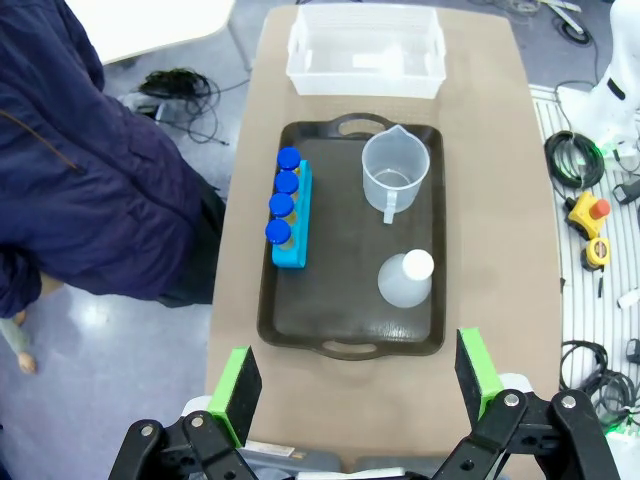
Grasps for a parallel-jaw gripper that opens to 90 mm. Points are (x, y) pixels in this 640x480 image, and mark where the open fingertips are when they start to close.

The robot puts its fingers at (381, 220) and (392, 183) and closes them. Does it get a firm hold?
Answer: Yes

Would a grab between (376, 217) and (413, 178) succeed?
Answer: Yes

